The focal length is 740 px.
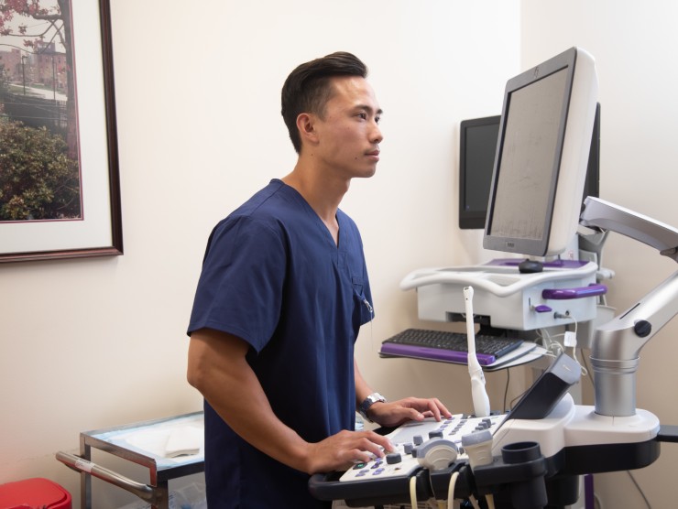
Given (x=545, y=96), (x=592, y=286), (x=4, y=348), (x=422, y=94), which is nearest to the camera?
(x=545, y=96)

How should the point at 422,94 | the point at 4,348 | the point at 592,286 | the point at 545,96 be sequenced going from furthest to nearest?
the point at 422,94 > the point at 592,286 > the point at 4,348 > the point at 545,96

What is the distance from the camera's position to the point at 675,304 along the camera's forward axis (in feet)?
3.61

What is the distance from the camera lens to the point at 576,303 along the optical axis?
7.59 feet

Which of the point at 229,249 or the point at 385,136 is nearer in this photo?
the point at 229,249

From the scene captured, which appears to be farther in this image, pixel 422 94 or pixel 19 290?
pixel 422 94

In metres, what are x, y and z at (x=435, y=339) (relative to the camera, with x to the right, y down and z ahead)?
(0.30, 0.26, 2.29)

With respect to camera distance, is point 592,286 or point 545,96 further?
point 592,286

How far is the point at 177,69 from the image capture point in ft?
7.00

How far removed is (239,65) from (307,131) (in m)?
0.89

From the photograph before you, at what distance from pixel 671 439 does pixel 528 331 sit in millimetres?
1329

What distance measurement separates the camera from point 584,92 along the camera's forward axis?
40.6 inches

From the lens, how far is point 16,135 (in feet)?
6.04

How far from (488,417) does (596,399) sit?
0.69 ft

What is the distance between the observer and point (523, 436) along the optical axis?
100 centimetres

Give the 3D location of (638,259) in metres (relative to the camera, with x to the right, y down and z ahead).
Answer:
(1.05, 0.02, 2.61)

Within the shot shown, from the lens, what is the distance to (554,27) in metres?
2.86

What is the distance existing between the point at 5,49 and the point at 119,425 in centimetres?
101

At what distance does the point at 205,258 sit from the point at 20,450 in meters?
0.94

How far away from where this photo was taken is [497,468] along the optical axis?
0.94 metres

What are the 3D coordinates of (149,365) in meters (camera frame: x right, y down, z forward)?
(-0.54, 0.32, 2.11)

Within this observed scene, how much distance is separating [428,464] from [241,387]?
35 centimetres

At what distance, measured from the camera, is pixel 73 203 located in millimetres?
1946
